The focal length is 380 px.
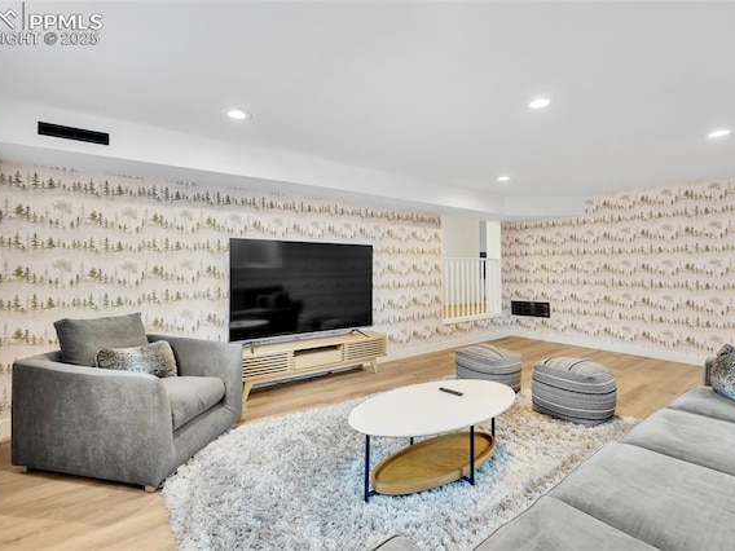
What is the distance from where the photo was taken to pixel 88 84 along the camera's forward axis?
2.19 m

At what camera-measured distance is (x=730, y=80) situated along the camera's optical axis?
2.30m

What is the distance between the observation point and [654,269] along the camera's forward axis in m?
5.27

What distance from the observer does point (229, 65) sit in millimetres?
2022

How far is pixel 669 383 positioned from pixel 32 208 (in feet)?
20.2

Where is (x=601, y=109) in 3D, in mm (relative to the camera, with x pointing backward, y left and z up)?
(-2668, -1602, 1144)

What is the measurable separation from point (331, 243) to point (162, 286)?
6.05 ft

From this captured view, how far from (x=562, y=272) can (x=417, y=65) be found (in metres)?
5.23

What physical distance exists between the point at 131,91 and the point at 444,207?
3782 millimetres

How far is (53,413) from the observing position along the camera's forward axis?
212cm

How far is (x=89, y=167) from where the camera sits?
2973 millimetres

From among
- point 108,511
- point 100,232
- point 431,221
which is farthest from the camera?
point 431,221

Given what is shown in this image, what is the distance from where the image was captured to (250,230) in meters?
3.96

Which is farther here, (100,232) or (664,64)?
(100,232)

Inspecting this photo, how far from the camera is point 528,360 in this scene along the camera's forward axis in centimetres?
520

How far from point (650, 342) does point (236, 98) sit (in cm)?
590

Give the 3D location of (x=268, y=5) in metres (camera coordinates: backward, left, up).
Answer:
(-1.58, 0.42, 1.13)

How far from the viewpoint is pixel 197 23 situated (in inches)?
66.2

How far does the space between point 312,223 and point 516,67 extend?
2.80 meters

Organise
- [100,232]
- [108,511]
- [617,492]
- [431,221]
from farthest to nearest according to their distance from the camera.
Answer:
[431,221]
[100,232]
[108,511]
[617,492]

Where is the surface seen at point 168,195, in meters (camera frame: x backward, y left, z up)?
(-3.46, 1.85, 0.74)

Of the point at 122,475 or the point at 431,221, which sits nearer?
the point at 122,475

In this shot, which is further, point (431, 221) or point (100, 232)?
point (431, 221)
